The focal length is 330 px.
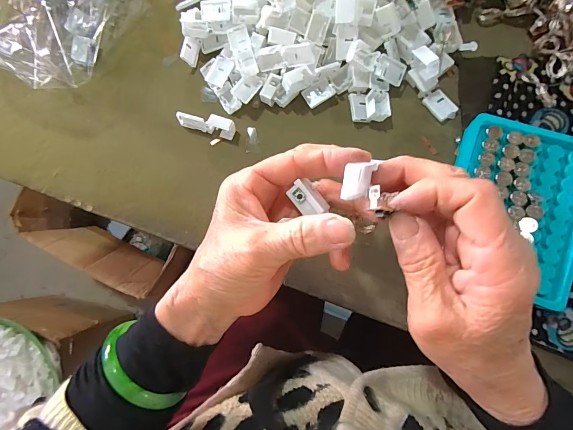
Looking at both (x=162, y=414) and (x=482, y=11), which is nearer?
(x=162, y=414)

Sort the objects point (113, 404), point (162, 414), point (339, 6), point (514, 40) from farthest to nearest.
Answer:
point (514, 40) → point (339, 6) → point (162, 414) → point (113, 404)

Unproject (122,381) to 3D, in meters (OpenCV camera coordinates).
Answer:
(-0.115, 0.116, 0.228)

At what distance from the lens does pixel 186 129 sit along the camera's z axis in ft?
1.056

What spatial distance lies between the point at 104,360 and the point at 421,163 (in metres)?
0.252

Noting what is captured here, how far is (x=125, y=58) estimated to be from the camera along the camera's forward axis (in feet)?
1.120

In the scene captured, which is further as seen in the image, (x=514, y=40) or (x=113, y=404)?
(x=514, y=40)

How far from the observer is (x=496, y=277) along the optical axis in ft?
0.505

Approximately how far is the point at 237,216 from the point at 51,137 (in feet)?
0.913

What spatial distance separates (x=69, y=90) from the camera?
13.35 inches

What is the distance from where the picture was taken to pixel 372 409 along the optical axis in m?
0.286

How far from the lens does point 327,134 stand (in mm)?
321

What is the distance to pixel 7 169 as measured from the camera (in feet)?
1.106

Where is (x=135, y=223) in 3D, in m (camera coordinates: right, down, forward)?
(-0.146, 0.008, 0.313)

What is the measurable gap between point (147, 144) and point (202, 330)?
0.653 feet

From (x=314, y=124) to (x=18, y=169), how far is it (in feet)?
1.032

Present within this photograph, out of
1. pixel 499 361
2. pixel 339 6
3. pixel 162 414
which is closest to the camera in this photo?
pixel 499 361

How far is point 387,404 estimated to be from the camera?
1.000ft

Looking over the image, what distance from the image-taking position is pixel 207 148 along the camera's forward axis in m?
0.320

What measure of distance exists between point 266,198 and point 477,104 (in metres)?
0.226

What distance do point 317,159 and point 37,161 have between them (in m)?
0.315

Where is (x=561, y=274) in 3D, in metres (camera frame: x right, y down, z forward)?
(0.203, 0.044, 0.255)
